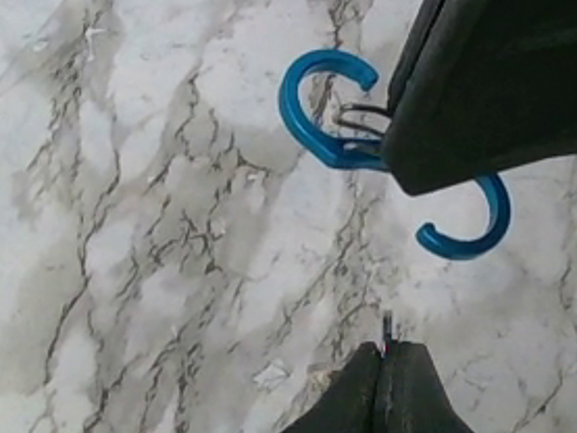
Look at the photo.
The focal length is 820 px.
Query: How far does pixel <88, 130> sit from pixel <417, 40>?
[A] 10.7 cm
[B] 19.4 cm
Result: B
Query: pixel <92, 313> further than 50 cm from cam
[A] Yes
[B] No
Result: B
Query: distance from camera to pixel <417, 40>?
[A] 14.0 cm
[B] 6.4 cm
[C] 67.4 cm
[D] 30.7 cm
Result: A
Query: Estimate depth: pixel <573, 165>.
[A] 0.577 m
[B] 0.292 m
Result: B
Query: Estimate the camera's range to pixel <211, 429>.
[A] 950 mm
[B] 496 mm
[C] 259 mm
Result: C
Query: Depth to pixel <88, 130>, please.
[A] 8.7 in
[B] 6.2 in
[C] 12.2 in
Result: C
